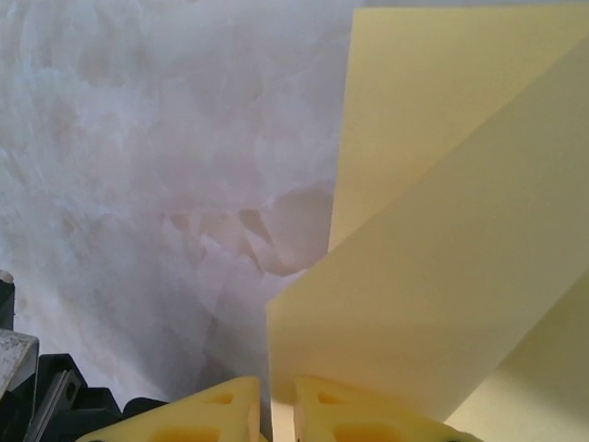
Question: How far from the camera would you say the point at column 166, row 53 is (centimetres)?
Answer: 14.0 cm

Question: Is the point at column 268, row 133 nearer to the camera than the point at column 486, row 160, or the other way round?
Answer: the point at column 486, row 160

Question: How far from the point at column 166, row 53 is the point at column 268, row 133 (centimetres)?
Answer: 5.0 cm

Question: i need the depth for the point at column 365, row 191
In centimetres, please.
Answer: 10.4 cm

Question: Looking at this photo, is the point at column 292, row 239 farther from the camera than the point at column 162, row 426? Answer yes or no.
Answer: yes

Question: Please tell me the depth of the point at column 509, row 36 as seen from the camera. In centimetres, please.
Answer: 7.9 cm

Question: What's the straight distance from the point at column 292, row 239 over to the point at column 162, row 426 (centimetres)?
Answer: 6.7 cm

